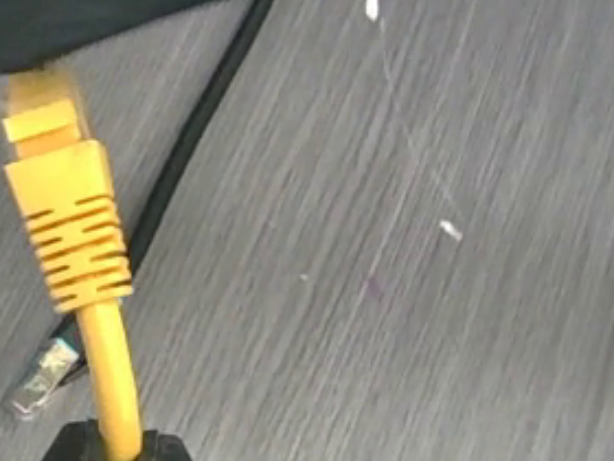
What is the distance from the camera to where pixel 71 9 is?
0.373 feet

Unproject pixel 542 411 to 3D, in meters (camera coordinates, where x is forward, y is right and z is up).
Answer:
(0.306, 0.071, -0.057)

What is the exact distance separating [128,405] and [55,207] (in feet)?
0.10

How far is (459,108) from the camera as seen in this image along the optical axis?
13.28 inches

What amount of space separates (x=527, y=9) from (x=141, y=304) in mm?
181

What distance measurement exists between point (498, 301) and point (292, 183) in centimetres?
7.6

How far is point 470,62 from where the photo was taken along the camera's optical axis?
34.6cm

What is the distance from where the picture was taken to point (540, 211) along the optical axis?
0.33m

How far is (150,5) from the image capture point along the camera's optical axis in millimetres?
113

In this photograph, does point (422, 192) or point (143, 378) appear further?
point (422, 192)

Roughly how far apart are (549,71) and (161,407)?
18.5 centimetres

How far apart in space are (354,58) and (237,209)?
0.07 m

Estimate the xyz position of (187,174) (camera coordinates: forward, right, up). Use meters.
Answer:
(0.294, -0.038, 0.017)

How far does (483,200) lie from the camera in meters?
0.33

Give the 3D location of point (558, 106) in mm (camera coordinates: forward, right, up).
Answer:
(352, 83, 41)

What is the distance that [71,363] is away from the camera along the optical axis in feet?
0.83

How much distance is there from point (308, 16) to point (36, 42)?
222mm

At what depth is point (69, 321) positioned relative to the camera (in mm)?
262

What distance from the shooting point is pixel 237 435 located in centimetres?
26.9
